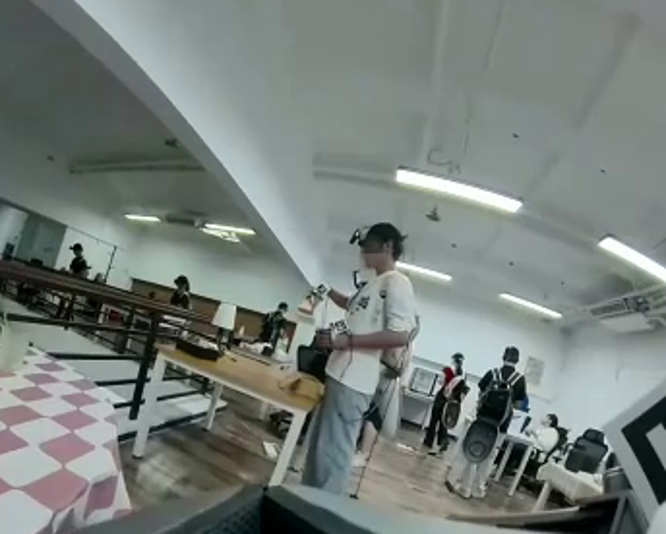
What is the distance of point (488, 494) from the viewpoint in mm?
2759

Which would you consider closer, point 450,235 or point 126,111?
point 126,111

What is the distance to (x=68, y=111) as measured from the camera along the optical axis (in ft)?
10.69

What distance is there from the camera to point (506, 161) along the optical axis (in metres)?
3.37

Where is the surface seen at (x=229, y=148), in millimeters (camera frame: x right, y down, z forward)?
(-769, -972, 2240)

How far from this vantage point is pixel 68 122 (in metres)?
3.50

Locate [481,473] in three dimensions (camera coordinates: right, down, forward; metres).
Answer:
(1.833, 2.194, 2.754)

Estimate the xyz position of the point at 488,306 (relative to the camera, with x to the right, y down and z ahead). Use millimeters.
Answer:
(3375, 719, 6219)

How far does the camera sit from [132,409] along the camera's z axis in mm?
1541

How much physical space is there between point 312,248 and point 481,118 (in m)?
3.24

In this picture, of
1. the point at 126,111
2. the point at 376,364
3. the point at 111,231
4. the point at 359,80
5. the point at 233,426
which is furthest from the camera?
the point at 111,231

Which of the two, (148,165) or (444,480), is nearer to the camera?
(444,480)

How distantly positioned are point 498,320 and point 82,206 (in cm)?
919.5

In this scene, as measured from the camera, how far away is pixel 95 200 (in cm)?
522.3

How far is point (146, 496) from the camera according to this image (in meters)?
0.95

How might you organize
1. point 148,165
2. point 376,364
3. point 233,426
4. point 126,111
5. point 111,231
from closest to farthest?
point 376,364 → point 233,426 → point 126,111 → point 148,165 → point 111,231

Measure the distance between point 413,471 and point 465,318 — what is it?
3.98 m

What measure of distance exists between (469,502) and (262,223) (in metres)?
3.71

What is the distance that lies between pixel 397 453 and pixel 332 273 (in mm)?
3846

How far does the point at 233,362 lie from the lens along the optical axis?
68.02 inches

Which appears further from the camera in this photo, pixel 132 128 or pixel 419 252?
pixel 419 252

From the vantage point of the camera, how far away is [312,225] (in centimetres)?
505.2

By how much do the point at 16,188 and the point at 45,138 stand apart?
1.07 m
